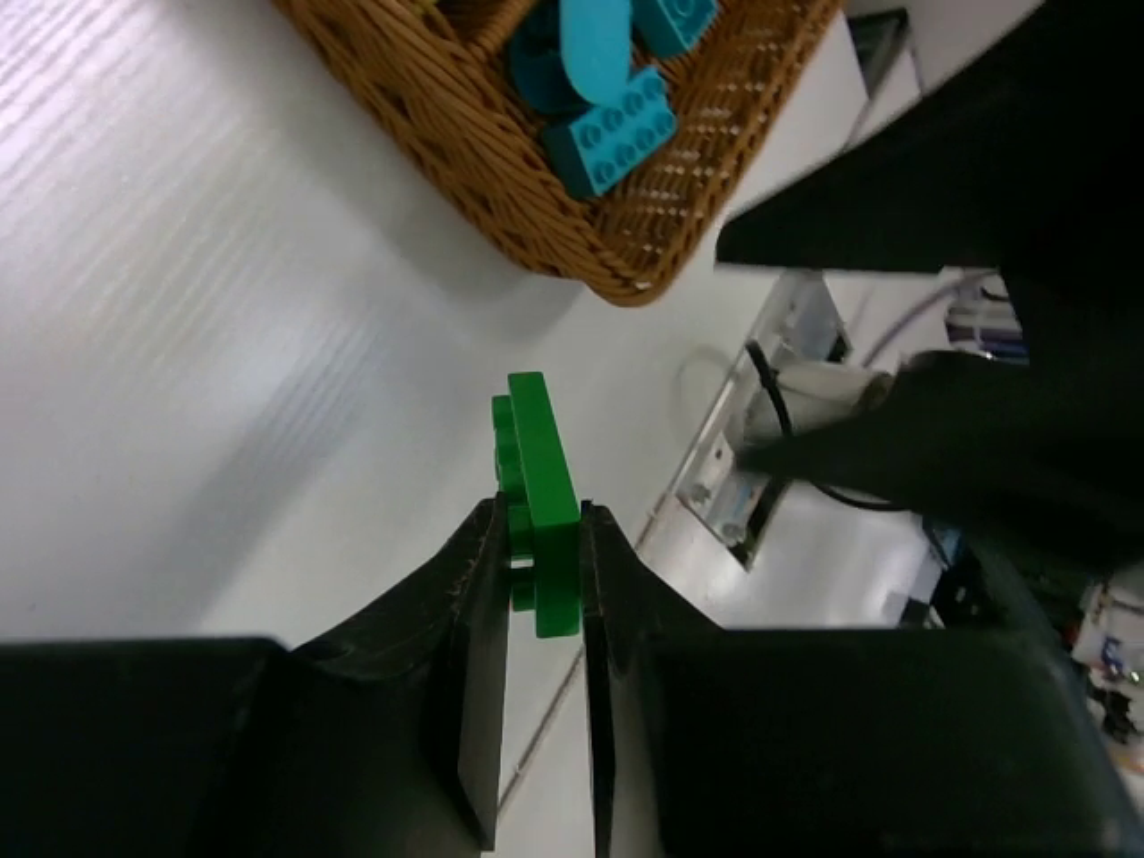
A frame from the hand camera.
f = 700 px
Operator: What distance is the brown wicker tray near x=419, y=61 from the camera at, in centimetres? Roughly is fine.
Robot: 20 centimetres
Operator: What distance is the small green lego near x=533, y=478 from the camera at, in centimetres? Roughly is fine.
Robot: 15 centimetres
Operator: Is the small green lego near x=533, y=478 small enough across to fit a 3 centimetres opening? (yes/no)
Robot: yes
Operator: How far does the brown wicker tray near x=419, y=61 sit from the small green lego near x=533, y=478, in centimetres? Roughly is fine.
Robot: 14 centimetres
